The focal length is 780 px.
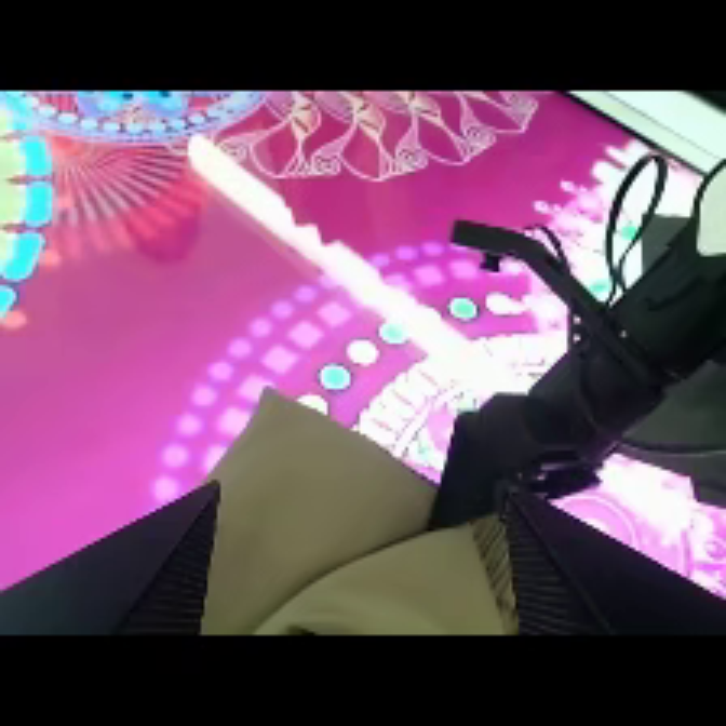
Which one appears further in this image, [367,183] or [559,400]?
[367,183]

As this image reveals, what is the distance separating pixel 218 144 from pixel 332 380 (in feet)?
0.932

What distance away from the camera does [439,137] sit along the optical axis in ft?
2.443

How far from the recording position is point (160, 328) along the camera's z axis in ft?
1.871

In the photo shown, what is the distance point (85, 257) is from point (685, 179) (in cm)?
55.1

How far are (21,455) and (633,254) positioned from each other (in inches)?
19.93

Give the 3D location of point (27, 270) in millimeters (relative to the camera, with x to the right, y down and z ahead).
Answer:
(-237, -80, 593)

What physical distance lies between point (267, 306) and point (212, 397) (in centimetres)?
9.4

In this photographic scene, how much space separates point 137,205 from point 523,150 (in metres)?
0.366

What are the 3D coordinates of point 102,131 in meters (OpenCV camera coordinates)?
(-0.214, -0.222, 0.705)

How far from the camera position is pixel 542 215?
0.689 m

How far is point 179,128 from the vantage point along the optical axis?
2.356 ft

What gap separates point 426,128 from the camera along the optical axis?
75.3cm

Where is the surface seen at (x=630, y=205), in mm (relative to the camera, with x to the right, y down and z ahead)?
(265, -155, 707)

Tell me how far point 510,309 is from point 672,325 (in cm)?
26.3

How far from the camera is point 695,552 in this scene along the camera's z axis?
0.496 metres

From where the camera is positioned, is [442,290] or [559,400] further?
[442,290]

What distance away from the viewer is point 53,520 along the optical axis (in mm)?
470

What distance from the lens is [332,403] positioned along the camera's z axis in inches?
21.34

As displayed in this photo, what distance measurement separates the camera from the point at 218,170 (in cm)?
68.7
